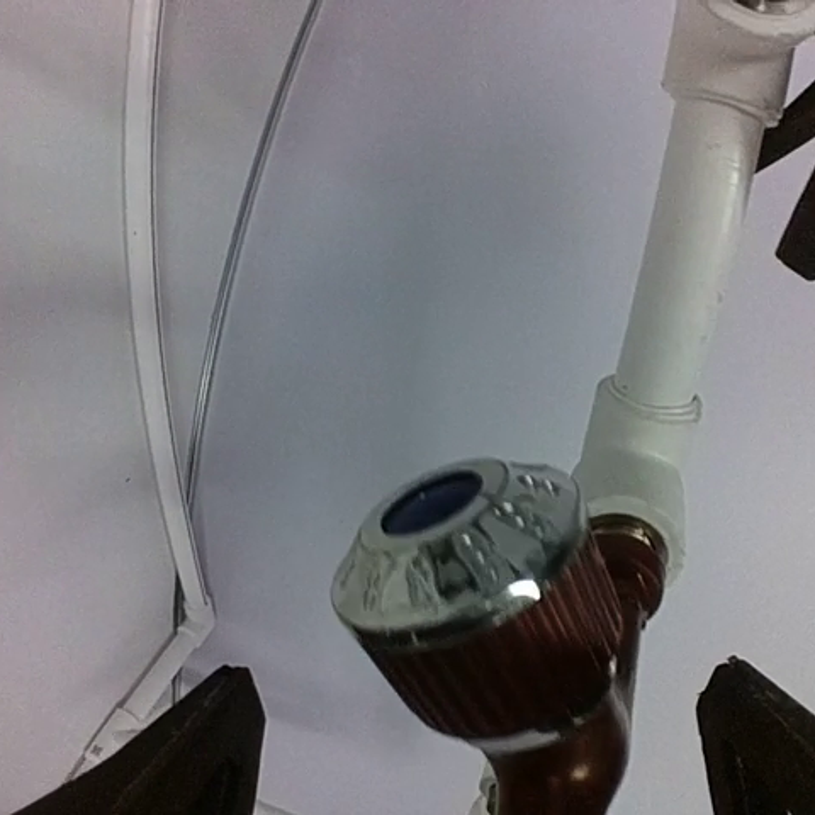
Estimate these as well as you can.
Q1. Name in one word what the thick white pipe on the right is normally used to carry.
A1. Water

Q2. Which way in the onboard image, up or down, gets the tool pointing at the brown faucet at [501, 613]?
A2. up

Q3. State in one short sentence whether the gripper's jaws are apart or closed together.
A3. The gripper's jaws are apart.

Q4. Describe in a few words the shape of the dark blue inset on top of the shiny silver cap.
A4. Round, seen as an oval

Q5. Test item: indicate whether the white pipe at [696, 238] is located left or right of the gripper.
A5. right

